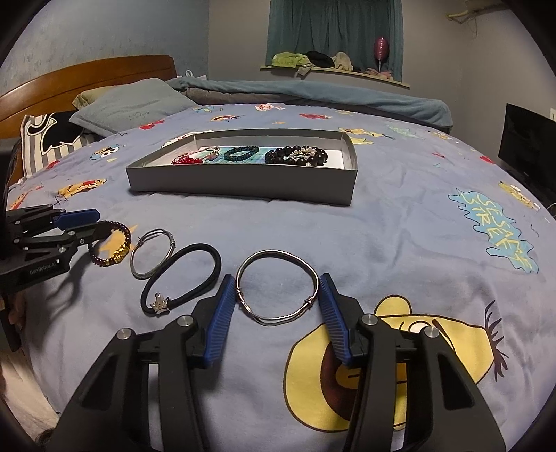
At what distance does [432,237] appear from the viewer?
14.7 centimetres

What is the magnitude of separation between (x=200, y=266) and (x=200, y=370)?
6.8 cm

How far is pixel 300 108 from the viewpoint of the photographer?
920 millimetres

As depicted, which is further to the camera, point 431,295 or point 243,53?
point 243,53

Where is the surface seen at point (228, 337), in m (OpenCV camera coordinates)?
(-0.024, 0.057, 0.099)

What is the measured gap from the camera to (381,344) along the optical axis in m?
0.059

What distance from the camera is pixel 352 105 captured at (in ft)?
3.191

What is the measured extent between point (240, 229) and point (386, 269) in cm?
11.0

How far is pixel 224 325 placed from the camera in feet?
0.288

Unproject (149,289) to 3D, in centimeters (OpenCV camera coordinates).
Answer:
(-8.4, 4.1, 12.1)

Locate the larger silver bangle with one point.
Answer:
[276, 287]

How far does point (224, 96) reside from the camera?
1093mm

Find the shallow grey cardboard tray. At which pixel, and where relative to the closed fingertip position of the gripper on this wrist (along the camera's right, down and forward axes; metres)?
(243,183), offset (-0.032, -0.081, 0.078)

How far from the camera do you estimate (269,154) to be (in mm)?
302

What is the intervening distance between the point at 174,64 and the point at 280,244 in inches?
87.22

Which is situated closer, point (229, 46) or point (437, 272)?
point (437, 272)

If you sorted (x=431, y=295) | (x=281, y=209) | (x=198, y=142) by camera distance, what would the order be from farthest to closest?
(x=198, y=142) > (x=281, y=209) > (x=431, y=295)

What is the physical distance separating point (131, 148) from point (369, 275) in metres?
0.606

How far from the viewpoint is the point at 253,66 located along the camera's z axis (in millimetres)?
1886
